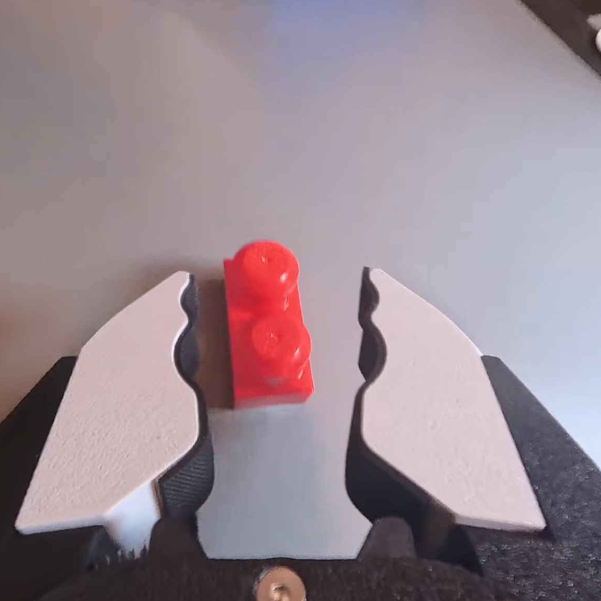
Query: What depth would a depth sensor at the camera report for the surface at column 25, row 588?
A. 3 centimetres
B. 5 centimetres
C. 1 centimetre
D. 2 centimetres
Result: B
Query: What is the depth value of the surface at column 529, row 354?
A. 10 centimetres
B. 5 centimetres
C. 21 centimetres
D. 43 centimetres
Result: C
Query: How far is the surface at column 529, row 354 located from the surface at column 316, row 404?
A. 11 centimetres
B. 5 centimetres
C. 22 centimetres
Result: A
